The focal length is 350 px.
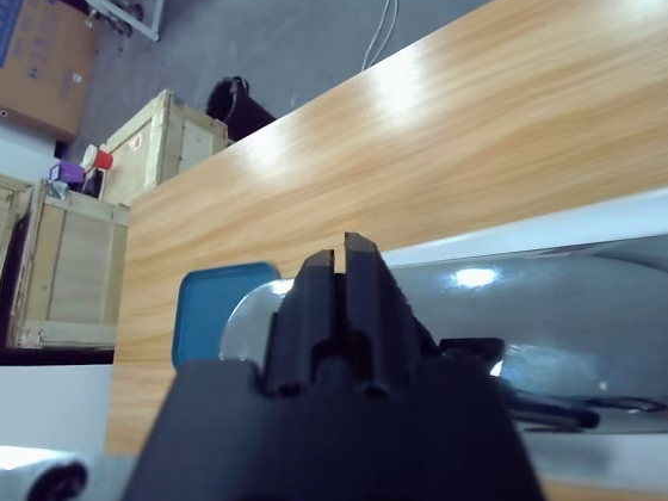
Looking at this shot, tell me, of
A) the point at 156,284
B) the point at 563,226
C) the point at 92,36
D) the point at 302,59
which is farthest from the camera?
the point at 92,36

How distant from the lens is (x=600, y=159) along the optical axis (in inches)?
11.70

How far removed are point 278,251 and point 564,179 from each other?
0.34 m

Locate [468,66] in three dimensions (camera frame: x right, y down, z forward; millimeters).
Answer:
(141, -194, 388)

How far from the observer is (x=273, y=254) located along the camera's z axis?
1.639 feet

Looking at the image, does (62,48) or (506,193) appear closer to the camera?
(506,193)

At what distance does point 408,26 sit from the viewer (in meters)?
1.45

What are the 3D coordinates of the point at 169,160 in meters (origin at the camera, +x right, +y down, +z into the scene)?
(-0.541, -0.296, 1.191)

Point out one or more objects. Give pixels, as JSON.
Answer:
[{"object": "coffee machine", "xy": [586, 296]}]

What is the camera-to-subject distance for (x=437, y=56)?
0.41 meters

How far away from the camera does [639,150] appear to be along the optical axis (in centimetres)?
28.2

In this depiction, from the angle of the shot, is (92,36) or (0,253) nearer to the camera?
(0,253)

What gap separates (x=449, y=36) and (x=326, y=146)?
0.607 feet

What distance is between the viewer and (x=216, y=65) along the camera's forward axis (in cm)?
229.8

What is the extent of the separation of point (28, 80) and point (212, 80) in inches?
94.84

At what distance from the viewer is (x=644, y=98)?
28.8cm

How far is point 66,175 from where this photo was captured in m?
1.48

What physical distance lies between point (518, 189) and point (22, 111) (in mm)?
4369
